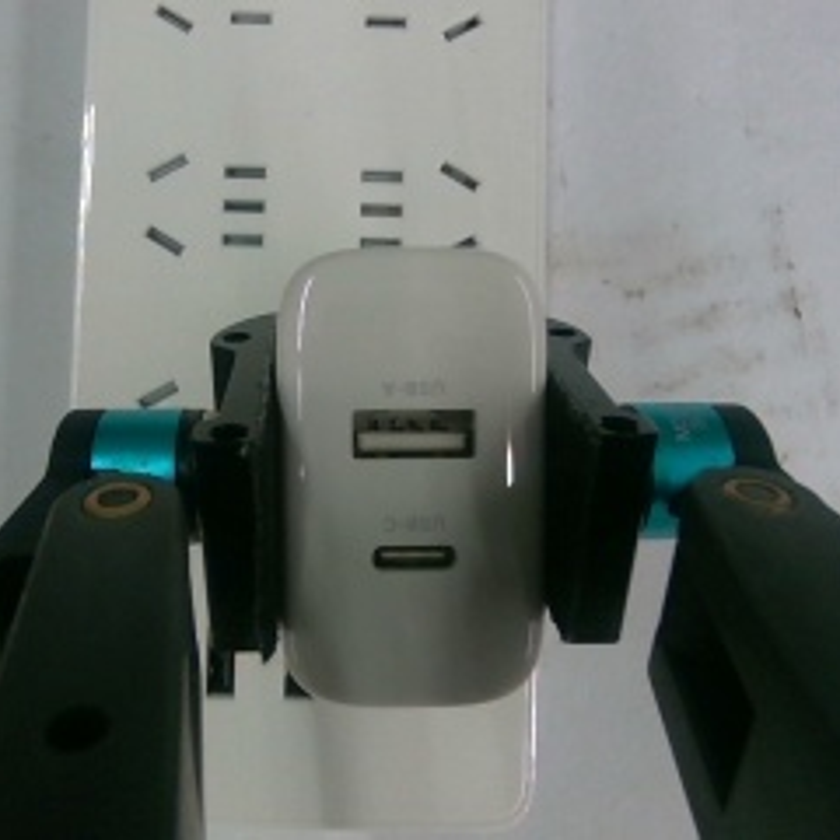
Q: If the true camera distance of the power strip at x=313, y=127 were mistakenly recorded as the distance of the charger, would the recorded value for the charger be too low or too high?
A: Too high
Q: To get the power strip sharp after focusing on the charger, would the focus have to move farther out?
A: Yes
